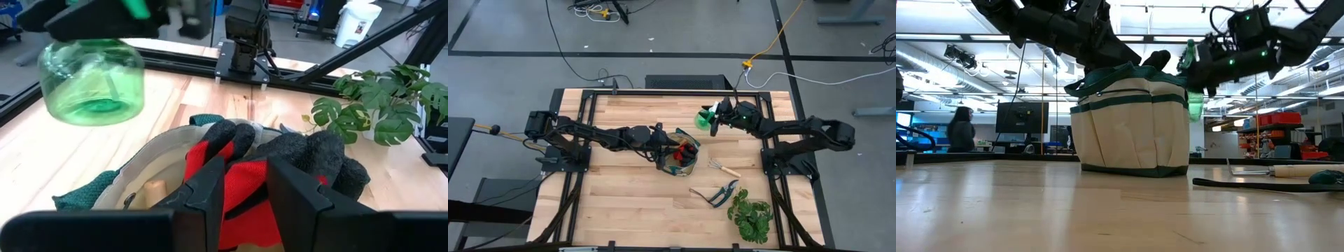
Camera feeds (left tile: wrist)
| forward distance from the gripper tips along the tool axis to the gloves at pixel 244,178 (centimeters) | 0.5 |
